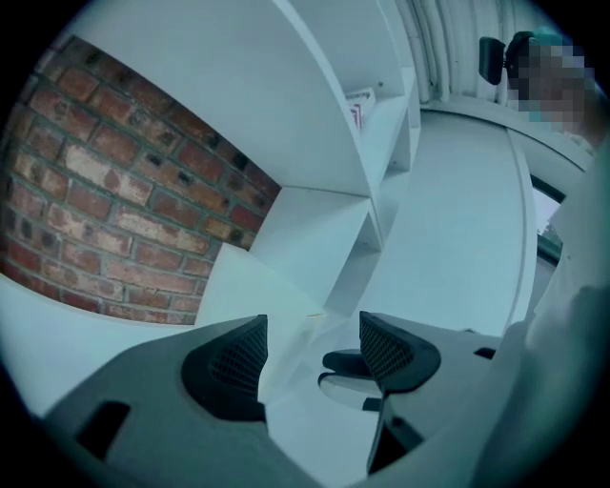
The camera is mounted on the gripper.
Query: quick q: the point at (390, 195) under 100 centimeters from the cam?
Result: Yes.
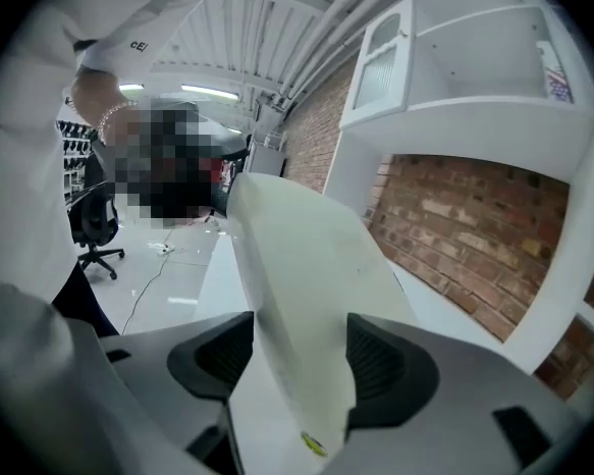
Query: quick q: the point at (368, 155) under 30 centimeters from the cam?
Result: No.
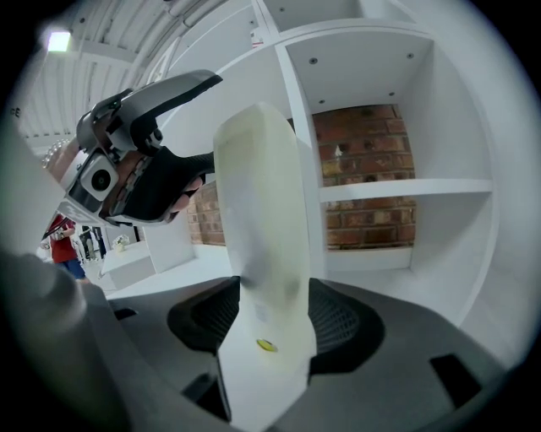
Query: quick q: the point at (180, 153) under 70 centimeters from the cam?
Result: Yes.
